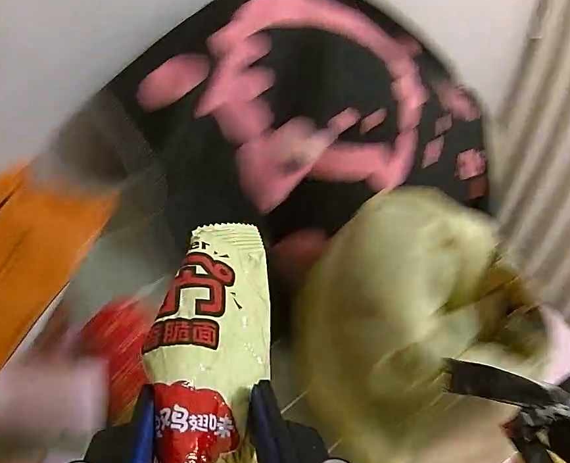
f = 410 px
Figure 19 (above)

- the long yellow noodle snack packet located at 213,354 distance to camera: 11 centimetres.
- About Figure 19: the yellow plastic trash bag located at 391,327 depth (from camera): 25 centimetres.
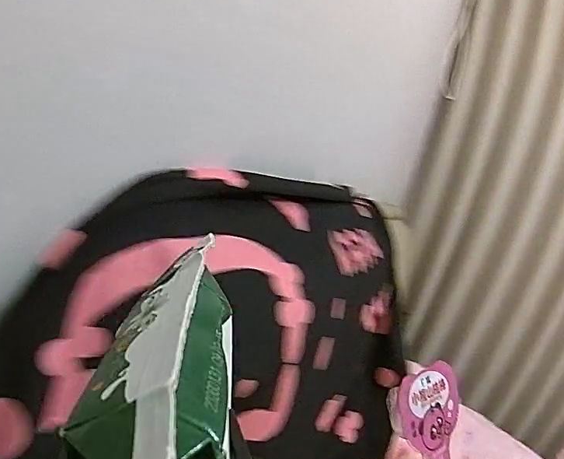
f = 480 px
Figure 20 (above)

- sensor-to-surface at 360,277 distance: 78 centimetres.
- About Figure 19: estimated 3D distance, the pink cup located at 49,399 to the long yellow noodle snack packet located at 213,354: 15 centimetres.
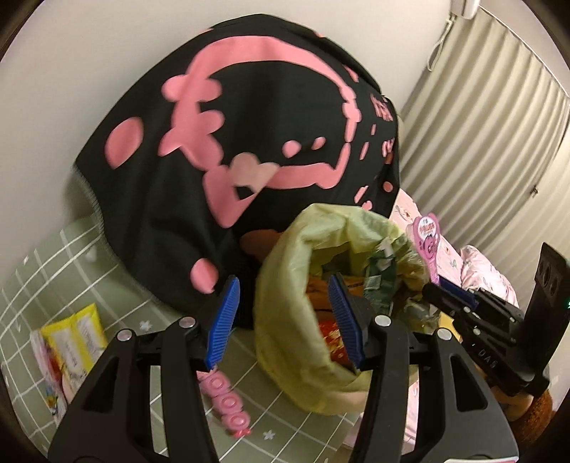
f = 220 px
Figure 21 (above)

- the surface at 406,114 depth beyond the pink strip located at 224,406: 130 centimetres.
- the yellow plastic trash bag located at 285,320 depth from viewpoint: 18 centimetres.
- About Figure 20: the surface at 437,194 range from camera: 203 centimetres.
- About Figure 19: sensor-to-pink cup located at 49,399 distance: 19 centimetres.
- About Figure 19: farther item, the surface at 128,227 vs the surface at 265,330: The surface at 128,227.
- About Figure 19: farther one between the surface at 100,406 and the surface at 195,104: The surface at 195,104.
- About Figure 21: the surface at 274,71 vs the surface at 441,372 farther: The surface at 274,71.
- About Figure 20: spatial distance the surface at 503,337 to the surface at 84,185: 203 centimetres.
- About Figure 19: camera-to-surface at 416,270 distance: 28 centimetres.
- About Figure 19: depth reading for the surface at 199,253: 14 centimetres.
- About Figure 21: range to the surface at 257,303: 25 centimetres.
